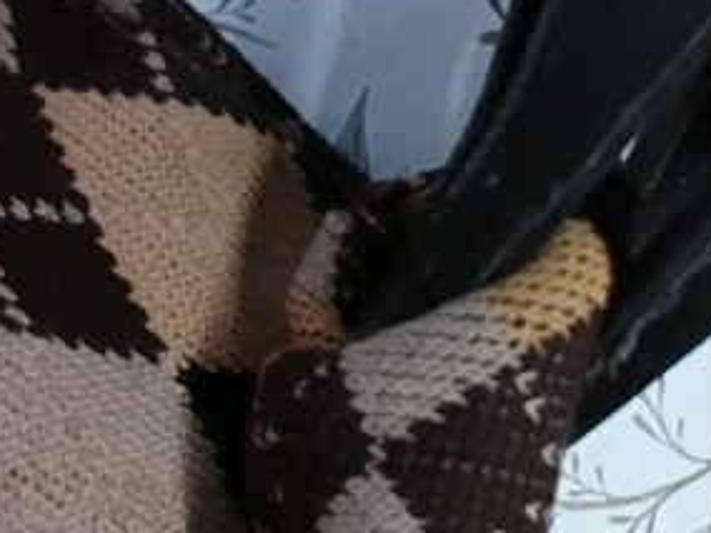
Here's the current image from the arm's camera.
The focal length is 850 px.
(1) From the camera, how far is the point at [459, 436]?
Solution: 77mm
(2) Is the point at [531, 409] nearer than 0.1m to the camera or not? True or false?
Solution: true
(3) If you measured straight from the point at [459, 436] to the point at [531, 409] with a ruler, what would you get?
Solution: 8mm
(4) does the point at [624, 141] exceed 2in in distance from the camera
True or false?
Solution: true
